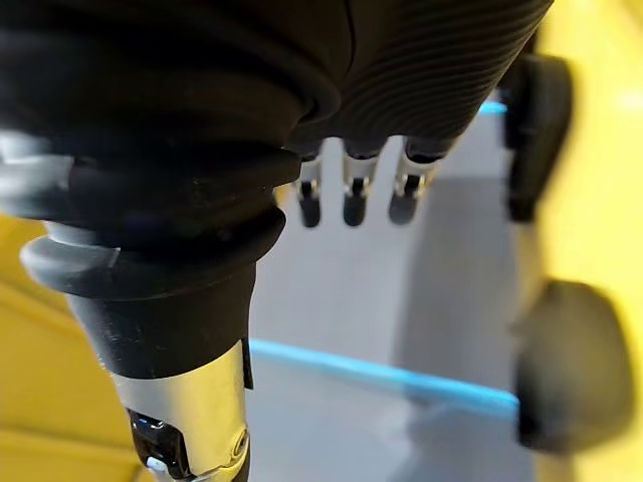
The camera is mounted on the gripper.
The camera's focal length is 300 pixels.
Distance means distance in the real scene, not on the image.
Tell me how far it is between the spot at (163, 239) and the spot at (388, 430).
87.5 centimetres

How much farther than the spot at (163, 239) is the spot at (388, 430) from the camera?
72.0 centimetres

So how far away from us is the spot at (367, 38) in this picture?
5.1 centimetres

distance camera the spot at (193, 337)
6.6 centimetres

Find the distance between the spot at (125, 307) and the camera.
5.8 centimetres

